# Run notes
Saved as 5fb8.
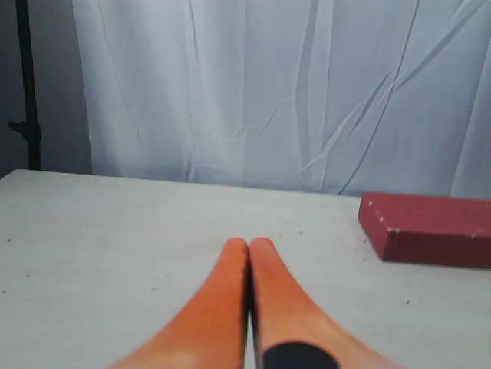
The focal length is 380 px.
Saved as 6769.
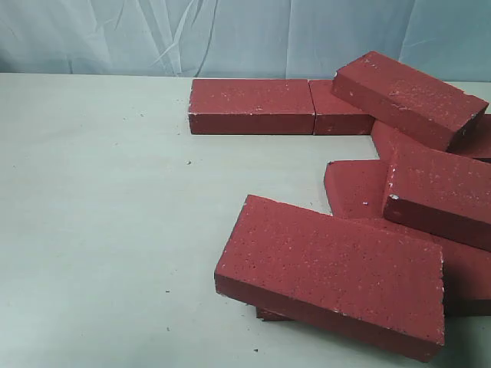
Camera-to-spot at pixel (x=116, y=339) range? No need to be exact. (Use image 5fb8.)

about 37 centimetres

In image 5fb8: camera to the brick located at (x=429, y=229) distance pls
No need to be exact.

about 53 centimetres

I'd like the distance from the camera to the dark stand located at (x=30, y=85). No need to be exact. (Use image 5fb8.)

about 71 centimetres

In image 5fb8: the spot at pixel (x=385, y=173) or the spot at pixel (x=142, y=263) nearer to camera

the spot at pixel (x=142, y=263)

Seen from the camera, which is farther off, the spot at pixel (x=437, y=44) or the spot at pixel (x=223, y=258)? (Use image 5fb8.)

the spot at pixel (x=437, y=44)

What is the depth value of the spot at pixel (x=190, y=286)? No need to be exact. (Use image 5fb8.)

about 45 centimetres

